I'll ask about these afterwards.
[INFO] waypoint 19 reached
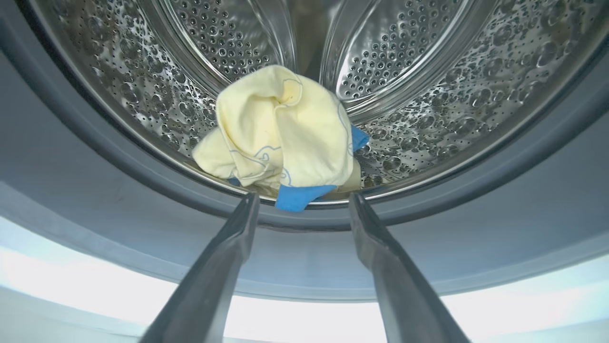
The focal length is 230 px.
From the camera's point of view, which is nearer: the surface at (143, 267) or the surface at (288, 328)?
The surface at (143, 267).
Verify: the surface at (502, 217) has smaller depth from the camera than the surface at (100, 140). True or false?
True.
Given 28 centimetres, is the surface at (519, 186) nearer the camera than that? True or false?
True.
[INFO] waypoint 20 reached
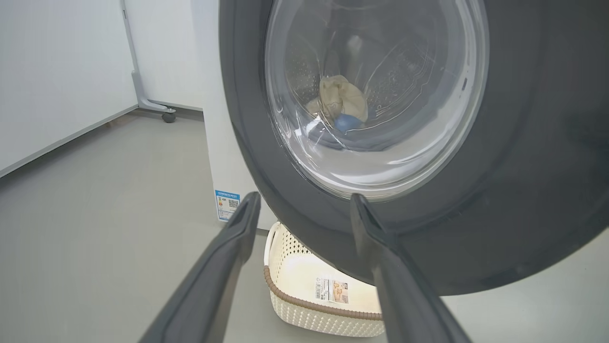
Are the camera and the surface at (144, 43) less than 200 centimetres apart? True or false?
True.
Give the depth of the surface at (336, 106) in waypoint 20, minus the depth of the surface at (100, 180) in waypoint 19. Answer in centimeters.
35.3 centimetres.
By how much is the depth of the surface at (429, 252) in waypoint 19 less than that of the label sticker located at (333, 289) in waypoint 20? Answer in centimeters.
38.7 centimetres.
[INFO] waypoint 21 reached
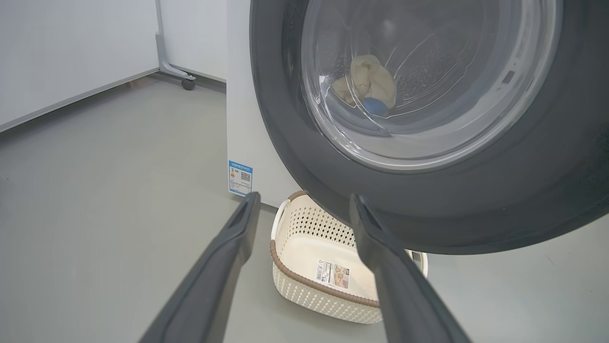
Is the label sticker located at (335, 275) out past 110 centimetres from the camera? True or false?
False.
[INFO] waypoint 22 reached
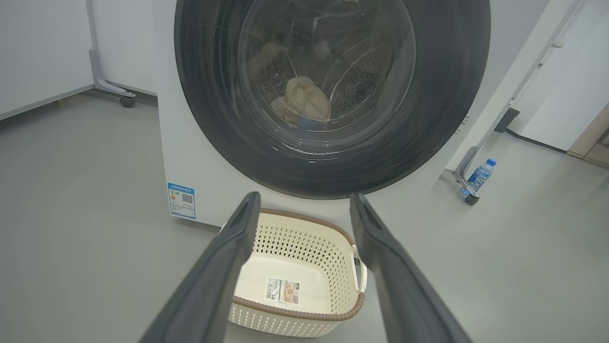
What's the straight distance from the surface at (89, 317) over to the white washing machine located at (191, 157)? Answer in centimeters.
35.0 centimetres.
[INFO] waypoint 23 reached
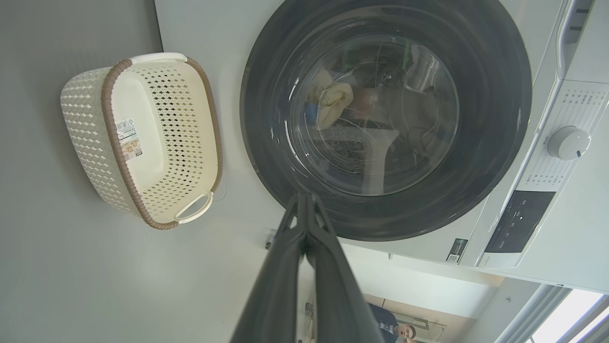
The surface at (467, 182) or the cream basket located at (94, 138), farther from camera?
The surface at (467, 182).
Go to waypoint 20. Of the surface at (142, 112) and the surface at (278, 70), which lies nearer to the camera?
The surface at (278, 70).
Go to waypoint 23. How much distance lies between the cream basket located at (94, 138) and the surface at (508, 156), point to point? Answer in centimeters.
59.7 centimetres.
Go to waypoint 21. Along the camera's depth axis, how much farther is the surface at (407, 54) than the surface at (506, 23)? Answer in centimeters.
10.3 centimetres.
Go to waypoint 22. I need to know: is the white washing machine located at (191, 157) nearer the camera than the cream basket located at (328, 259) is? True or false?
True.
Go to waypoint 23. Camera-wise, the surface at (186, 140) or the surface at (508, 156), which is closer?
The surface at (508, 156).
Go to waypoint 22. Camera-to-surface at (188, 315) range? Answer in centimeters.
5.3 centimetres.
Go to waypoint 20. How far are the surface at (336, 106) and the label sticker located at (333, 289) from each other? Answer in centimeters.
41.8 centimetres.
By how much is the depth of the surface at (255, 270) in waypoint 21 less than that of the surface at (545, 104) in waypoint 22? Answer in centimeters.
197.5 centimetres.
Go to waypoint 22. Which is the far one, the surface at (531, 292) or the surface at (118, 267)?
The surface at (531, 292).
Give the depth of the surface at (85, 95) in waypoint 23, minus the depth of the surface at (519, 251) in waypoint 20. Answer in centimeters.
11.8 centimetres.
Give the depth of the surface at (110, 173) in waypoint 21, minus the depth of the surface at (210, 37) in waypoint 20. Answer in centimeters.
27.6 centimetres.
